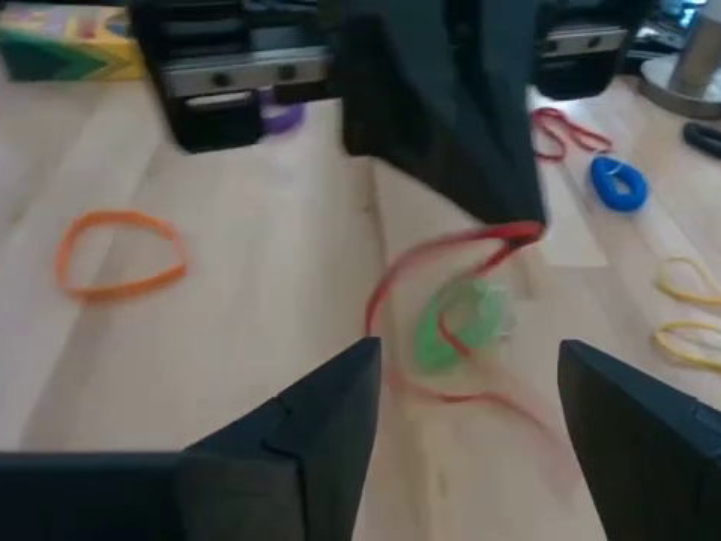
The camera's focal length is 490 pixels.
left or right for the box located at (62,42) left
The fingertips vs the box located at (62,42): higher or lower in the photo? lower
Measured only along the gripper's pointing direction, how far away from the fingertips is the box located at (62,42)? roughly 26.9 cm
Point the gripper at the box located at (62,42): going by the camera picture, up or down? up
